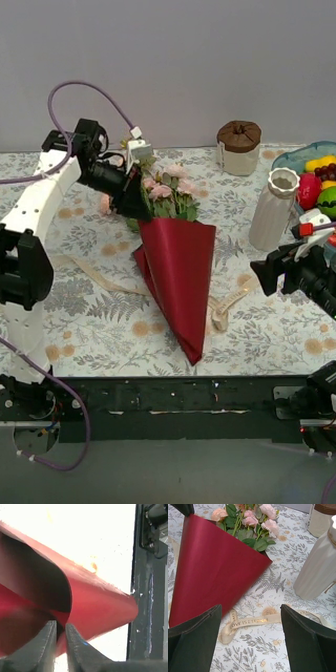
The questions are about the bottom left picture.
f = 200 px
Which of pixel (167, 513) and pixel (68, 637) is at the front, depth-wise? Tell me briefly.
Looking at pixel (167, 513) and pixel (68, 637), what sits nearer the lens is pixel (68, 637).
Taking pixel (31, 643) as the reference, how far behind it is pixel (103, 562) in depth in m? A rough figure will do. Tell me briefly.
Pixel (103, 562) is more remote from the camera than pixel (31, 643) by 0.37 m.
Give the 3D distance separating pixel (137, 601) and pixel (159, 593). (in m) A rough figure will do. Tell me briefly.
distance from pixel (137, 601) to pixel (159, 593) is roughly 0.09 m
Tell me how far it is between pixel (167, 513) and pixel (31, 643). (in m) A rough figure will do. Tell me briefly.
From pixel (167, 513) to pixel (31, 643) it is 0.54 m.
